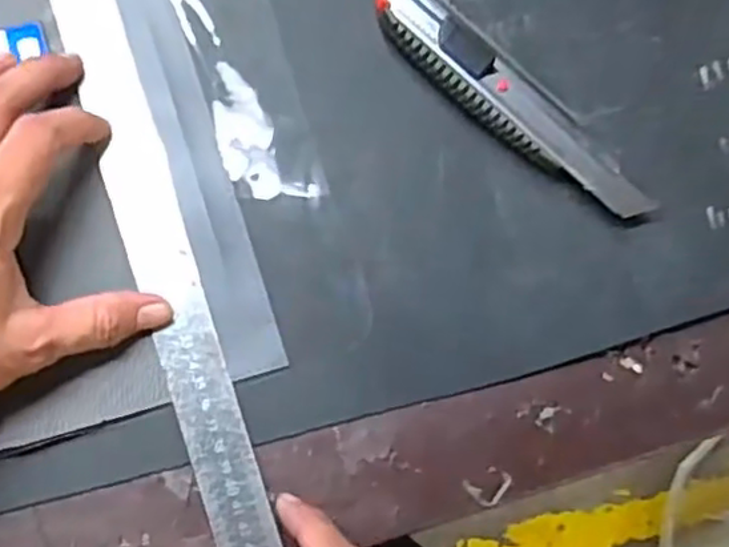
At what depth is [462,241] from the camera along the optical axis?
413mm

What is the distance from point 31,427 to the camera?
1.145 ft

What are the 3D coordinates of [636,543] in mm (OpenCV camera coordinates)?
(397, 400, 1201)

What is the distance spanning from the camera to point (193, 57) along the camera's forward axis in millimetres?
401

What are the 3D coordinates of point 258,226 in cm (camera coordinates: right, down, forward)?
(-5.1, -2.1, 39.1)

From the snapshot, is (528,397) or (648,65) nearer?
(528,397)

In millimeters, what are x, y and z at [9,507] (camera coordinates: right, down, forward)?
(-158, 104, 345)

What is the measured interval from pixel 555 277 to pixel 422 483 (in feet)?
0.40

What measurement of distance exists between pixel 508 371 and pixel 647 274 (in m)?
0.09

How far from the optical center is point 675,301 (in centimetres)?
42.1

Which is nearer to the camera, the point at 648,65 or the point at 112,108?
the point at 112,108

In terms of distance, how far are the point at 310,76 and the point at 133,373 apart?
16.7cm

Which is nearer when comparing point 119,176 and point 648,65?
point 119,176

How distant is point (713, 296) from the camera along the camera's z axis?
0.43 meters

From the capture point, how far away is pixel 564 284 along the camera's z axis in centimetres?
41.5

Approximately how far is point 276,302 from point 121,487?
11.0 cm

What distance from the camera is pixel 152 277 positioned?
0.37 metres

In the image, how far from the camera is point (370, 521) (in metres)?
0.37

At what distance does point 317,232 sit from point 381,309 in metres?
0.05

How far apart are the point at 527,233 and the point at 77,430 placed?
23.5 centimetres

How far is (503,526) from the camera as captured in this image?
1173 mm
